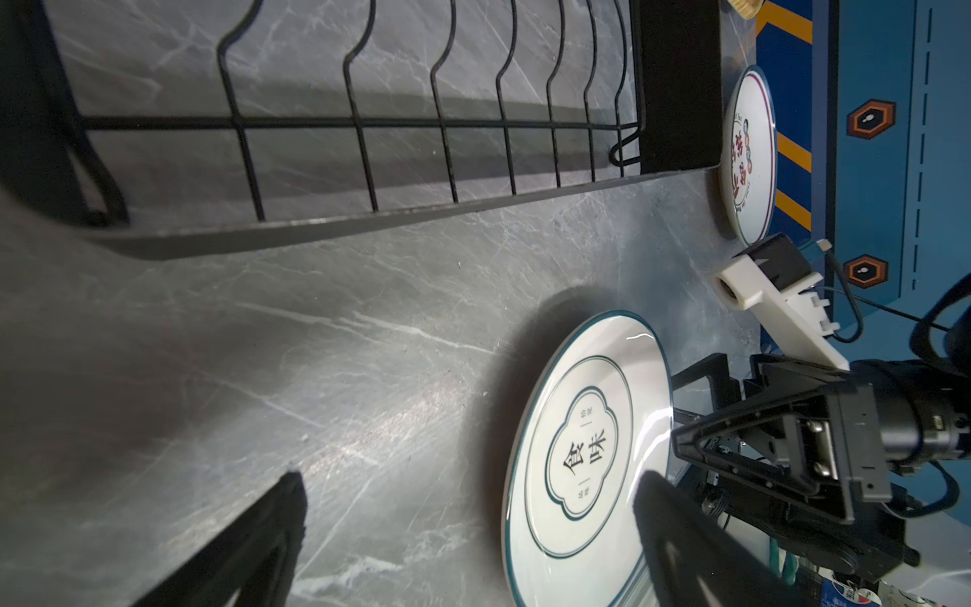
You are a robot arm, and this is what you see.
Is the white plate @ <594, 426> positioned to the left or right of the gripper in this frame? Right.
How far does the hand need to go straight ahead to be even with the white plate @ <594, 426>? 12.3 centimetres.
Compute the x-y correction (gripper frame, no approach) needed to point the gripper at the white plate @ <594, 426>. 8.9 centimetres right, 10.6 centimetres down.
